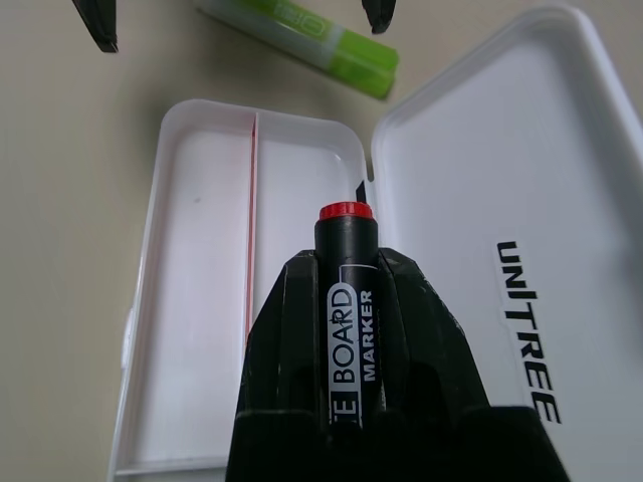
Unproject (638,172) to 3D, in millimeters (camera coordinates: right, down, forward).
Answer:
(89, -19, 107)

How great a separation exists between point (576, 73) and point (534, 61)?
0.016m

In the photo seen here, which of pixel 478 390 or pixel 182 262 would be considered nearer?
pixel 478 390

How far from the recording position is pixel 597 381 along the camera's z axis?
0.333 feet

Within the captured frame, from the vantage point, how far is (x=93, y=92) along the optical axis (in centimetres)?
16.9

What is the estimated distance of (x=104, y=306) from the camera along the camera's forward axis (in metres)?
0.137

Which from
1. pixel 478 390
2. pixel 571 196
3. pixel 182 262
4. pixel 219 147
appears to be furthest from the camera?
pixel 219 147

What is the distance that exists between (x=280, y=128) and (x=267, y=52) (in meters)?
0.049

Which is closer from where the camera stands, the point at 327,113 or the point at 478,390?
the point at 478,390

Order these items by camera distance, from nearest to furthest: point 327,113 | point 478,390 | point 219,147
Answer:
point 478,390, point 219,147, point 327,113

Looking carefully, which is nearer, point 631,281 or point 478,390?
point 478,390

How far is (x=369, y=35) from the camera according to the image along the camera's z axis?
23.0 centimetres

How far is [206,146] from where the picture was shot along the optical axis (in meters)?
0.171

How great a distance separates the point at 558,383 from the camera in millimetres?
108

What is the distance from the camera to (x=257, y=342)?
0.087 metres

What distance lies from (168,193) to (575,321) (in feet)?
0.477

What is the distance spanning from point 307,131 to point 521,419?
0.521 ft

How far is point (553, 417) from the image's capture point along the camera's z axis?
0.353ft

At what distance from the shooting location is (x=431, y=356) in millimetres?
78

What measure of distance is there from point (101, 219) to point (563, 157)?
16.1cm

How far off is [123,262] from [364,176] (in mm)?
106

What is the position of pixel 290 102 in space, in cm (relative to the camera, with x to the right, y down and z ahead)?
(-1.2, -6.9, 19.6)

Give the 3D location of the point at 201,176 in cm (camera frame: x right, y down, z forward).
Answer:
(-4.7, -2.7, 16.4)
